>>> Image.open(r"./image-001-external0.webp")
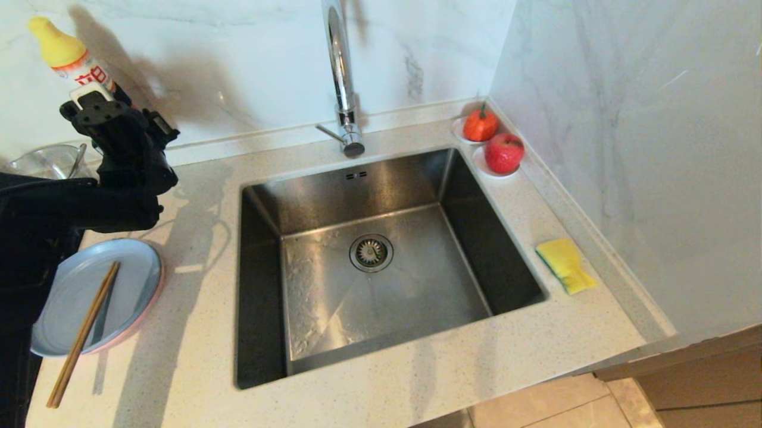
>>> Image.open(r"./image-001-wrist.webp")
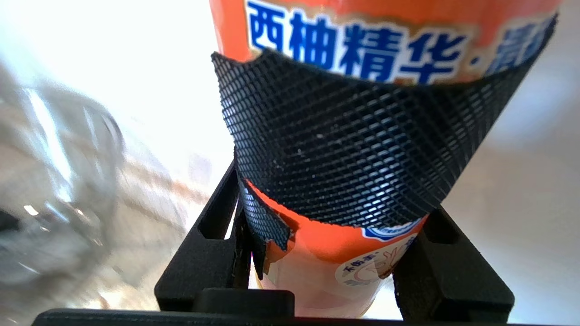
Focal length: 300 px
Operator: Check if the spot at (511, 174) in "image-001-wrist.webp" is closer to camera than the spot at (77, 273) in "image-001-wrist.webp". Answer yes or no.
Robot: Yes
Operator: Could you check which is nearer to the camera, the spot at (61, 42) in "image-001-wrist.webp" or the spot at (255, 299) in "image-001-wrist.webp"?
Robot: The spot at (255, 299) in "image-001-wrist.webp"
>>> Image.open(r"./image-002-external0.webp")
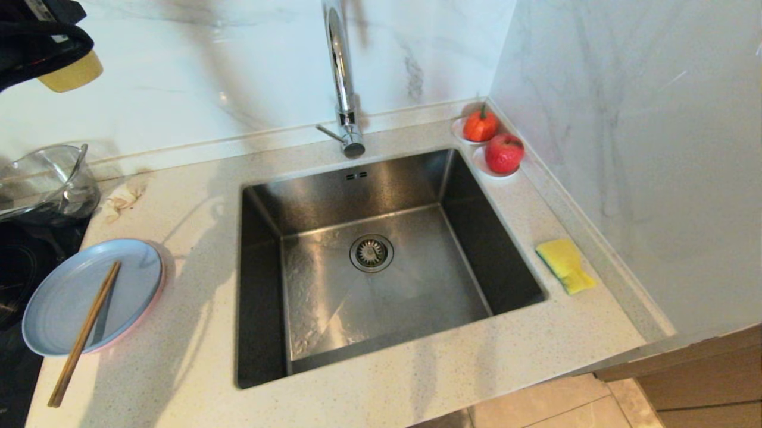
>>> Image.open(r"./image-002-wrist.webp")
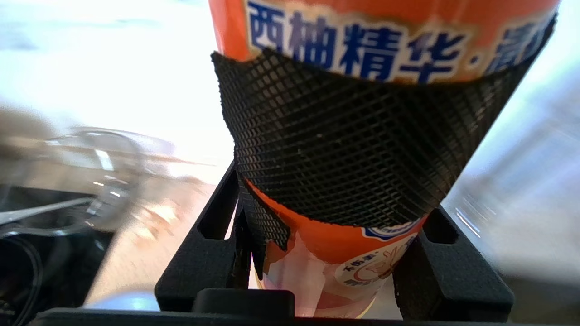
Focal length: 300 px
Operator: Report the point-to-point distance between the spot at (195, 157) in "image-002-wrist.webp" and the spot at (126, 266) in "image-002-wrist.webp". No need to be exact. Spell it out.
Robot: Eight inches
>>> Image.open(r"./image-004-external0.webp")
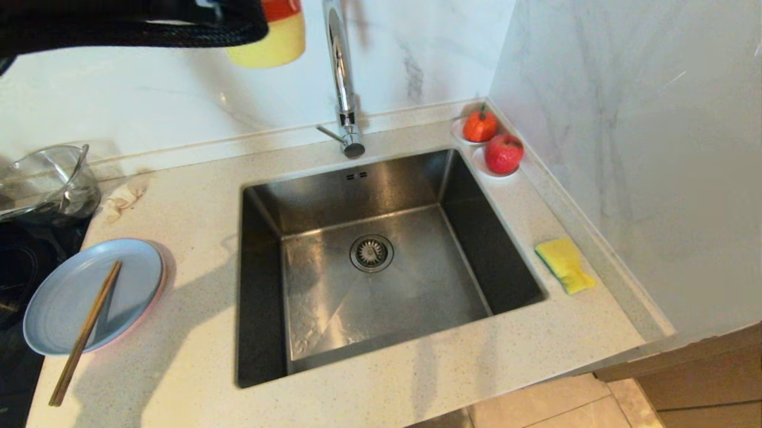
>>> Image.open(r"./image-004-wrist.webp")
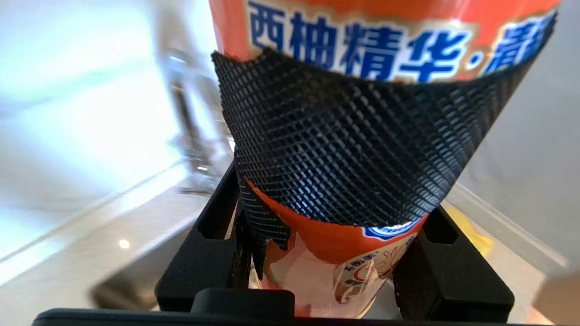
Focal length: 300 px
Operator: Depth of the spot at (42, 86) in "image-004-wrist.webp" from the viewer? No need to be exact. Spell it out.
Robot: Fourteen inches
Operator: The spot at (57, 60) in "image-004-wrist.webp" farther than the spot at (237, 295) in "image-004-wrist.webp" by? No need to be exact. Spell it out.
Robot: Eleven inches
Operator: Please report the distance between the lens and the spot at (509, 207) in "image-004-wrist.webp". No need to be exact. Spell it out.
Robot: Twenty-one inches
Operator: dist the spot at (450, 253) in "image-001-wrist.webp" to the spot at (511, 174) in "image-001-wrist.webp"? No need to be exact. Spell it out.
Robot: Four inches
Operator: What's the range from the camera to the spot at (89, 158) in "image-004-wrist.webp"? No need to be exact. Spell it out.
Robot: Seventeen inches
